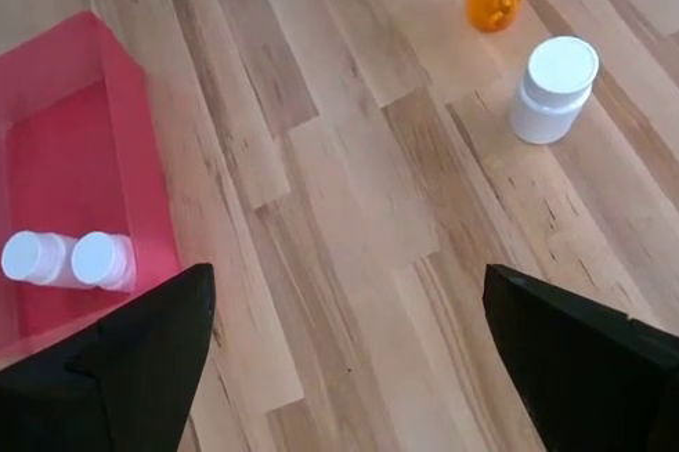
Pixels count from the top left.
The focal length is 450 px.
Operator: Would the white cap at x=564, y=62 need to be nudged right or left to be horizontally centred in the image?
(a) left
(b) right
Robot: (a) left
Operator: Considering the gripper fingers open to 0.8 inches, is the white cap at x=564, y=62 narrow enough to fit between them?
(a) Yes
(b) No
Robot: (b) No
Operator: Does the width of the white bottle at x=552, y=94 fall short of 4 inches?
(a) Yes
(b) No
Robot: (a) Yes
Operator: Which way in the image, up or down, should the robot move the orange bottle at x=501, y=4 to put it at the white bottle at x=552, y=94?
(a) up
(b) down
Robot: (b) down
